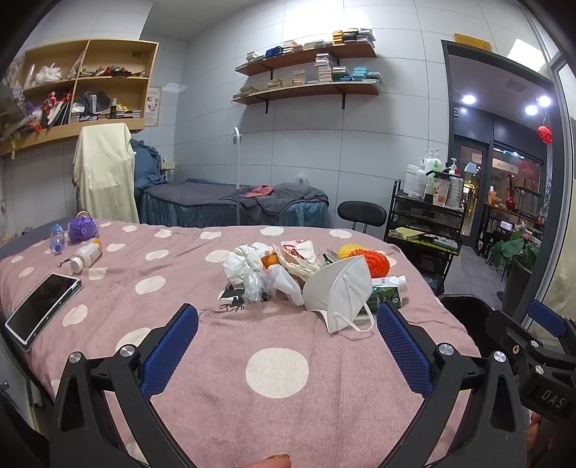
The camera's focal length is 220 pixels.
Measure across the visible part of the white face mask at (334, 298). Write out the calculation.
True span ≈ 11.1 cm
Edge pixels: (304, 306), (372, 289)
Apparent span = sqrt((372 - 304)^2 + (306 - 289)^2) = 70 px
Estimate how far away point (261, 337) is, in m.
0.264
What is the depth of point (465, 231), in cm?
337.5
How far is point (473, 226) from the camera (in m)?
3.229
